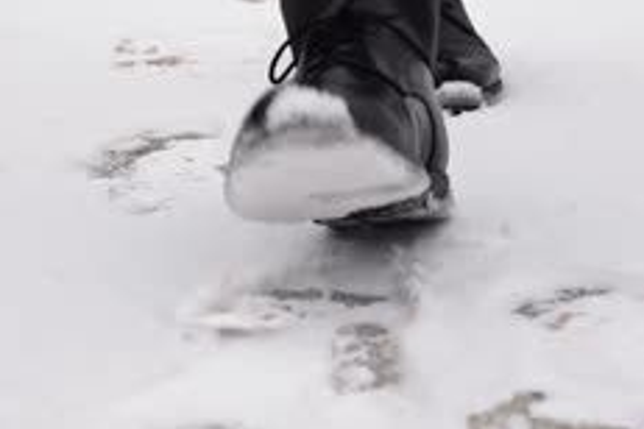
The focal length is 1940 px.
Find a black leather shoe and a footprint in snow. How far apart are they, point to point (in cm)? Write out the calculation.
Black leather shoe: at (344, 132), depth ≈ 96.7 cm
Footprint in snow: at (589, 366), depth ≈ 95.3 cm
Gap across the image ≈ 16.7 cm
Depth gap = 96.7 - 95.3 = 1.4 cm
Distance = √(gap across the image² + depth gap²) = √(16.7² + 1.4²) = 16.8 cm
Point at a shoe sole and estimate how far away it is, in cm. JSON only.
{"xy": [319, 176], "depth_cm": 97.4}
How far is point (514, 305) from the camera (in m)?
1.02
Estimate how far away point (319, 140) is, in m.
0.96
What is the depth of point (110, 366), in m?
0.96
